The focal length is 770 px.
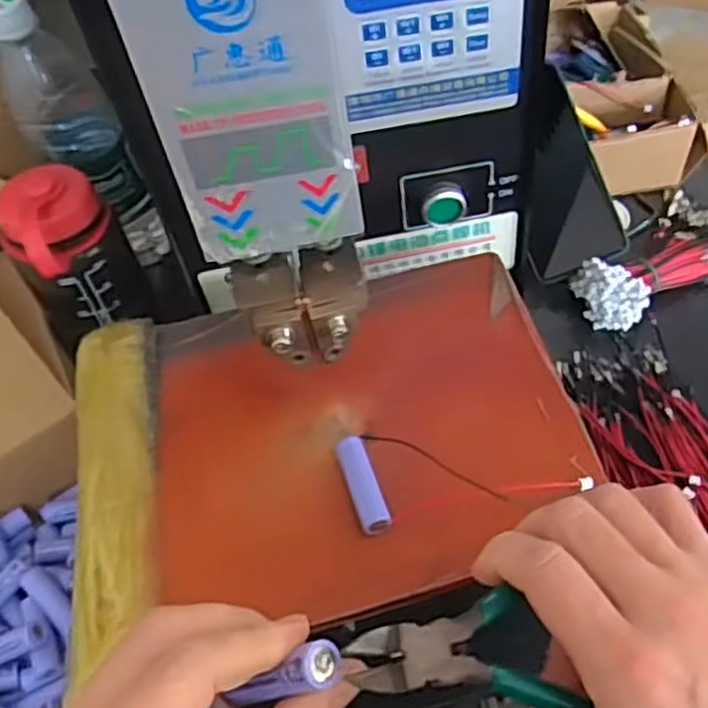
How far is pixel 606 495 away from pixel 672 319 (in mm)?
385

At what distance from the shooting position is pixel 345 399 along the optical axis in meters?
0.43

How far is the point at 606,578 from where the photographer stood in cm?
24.1

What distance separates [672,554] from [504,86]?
11.65 inches

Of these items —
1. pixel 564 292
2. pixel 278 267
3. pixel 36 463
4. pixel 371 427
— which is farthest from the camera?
pixel 564 292

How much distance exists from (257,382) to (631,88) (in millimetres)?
465

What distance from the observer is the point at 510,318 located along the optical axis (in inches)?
17.70

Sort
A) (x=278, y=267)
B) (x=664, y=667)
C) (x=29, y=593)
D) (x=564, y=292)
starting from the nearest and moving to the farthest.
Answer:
(x=664, y=667), (x=278, y=267), (x=29, y=593), (x=564, y=292)

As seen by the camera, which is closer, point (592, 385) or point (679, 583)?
point (679, 583)

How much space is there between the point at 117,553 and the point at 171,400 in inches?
3.42

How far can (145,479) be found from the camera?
0.41 m

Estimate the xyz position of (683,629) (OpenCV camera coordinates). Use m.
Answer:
(0.101, 0.085, 0.226)

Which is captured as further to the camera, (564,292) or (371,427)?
(564,292)

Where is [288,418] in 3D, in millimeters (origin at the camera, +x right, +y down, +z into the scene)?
(-34, 35, 425)

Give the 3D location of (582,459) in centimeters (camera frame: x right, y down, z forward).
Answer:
(11.8, 5.4, 38.5)

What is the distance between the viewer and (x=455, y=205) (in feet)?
1.60

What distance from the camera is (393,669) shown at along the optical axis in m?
0.24

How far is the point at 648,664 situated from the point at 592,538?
0.04 m

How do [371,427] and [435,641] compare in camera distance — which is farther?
[371,427]

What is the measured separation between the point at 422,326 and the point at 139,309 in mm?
210

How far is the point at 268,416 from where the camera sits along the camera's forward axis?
0.43 metres

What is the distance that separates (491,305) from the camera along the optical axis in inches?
18.03

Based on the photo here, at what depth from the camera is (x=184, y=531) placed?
392mm
